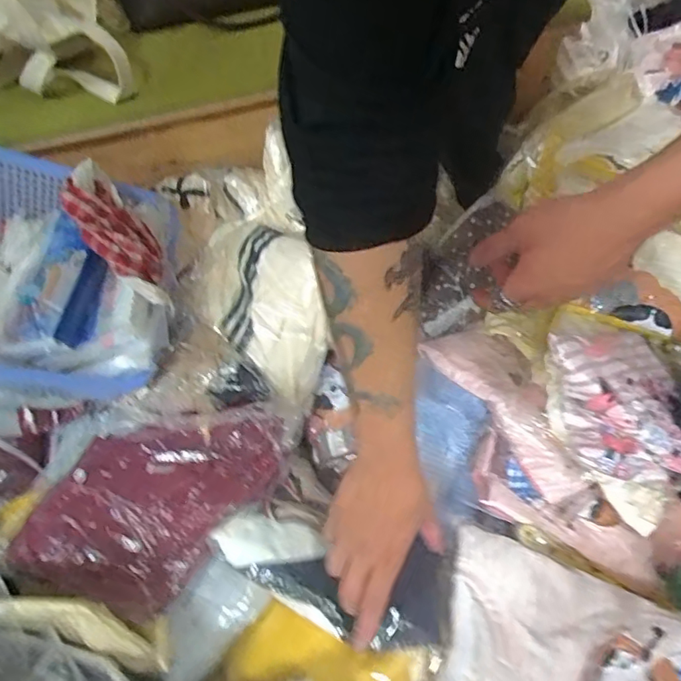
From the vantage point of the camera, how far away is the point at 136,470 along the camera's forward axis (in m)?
0.544

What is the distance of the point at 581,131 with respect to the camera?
0.790m

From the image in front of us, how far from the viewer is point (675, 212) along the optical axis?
337 millimetres

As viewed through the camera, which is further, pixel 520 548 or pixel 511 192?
pixel 511 192

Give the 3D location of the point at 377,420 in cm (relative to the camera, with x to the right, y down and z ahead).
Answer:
(3.0, 6.5, 42.3)

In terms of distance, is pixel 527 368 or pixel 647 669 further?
pixel 527 368

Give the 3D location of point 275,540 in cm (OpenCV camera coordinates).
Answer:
(-6.4, 19.8, 51.3)

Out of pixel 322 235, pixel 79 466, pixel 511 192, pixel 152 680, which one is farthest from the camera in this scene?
pixel 511 192

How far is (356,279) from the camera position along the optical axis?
354 millimetres

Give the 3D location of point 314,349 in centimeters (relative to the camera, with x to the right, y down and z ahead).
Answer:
(-3.2, 1.1, 64.7)

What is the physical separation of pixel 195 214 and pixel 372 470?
49.3cm

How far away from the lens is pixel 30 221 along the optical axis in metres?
0.642

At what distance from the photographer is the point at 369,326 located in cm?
37.6

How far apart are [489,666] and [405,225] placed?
373 mm

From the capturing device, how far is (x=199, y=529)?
0.516 m

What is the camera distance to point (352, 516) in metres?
0.465

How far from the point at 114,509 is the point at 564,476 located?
46.9cm

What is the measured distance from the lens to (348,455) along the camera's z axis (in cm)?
66.9

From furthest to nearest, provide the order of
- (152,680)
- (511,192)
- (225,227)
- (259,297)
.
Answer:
(511,192) > (225,227) > (259,297) > (152,680)

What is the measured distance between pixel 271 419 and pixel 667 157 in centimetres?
41.9

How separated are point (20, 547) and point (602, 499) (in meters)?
0.604

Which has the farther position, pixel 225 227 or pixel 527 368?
pixel 225 227

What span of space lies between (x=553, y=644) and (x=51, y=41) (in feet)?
2.621
